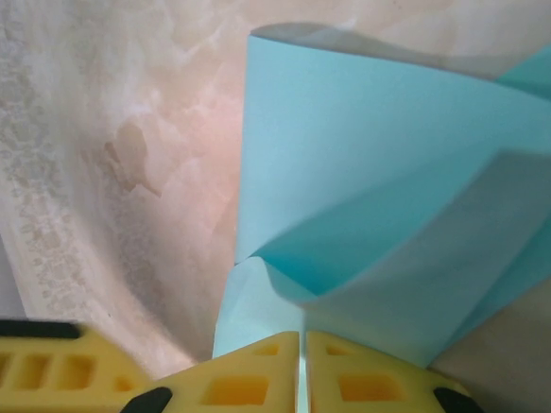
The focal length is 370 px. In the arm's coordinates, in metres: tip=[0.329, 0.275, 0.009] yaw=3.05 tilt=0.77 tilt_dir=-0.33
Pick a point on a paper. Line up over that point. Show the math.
Paper: at (402, 184)
Spot straight below the gripper: (309, 345)
Error right in the image ~ 0.023 m
Error up in the image ~ 0.046 m
Image right, in the arm's axes = (cos(yaw), sin(yaw)) = (cos(3.05), sin(3.05)) = (-0.996, 0.091)
Image up, in the arm's axes = (-sin(yaw), cos(yaw)) = (-0.091, -0.996)
Move = error right * image right + error up * image up = 0.023 * (-0.996, 0.091) + 0.046 * (-0.091, -0.996) = (-0.027, -0.044) m
Goal = tip + move = (0.329, 0.275) + (-0.027, -0.044) = (0.302, 0.231) m
Length of the move = sqrt((-0.027)**2 + (-0.044)**2) = 0.052 m
Lined up before the move (within 0.02 m)? 0.052 >= 0.02, so no
